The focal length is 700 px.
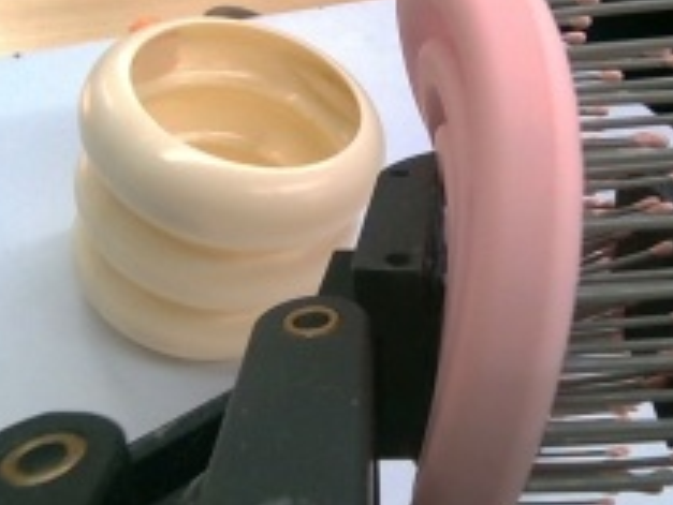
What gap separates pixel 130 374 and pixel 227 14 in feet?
0.943

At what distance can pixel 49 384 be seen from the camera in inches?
10.66

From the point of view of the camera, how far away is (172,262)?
0.243 metres

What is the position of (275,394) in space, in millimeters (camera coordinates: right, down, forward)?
(-5, 13, 66)

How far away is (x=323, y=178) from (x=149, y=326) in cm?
8.9

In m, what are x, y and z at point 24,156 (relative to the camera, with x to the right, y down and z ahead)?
(-0.135, -0.044, 0.334)

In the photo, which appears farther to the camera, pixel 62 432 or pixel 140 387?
pixel 140 387

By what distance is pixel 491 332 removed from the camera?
0.186ft

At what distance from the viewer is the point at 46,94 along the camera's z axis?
363 millimetres

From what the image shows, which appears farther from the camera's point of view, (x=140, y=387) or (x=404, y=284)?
(x=140, y=387)

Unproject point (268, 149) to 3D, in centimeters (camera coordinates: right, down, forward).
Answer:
(-2.7, -4.4, 30.4)

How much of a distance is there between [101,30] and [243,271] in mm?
259

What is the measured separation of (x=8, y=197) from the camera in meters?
0.318

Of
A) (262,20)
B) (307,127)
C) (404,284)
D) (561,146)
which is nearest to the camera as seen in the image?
(561,146)

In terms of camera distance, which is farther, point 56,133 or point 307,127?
point 56,133

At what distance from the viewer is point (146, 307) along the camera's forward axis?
0.869 ft

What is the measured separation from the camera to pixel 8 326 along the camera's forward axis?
281mm

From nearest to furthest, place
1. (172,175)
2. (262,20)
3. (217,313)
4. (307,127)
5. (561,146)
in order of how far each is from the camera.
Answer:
(561,146)
(172,175)
(217,313)
(307,127)
(262,20)

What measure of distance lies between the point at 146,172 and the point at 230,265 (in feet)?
0.135

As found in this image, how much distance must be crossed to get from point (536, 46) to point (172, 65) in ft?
0.779

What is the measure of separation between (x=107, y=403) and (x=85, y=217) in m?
0.068

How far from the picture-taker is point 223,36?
0.272 m

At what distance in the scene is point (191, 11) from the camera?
0.473m
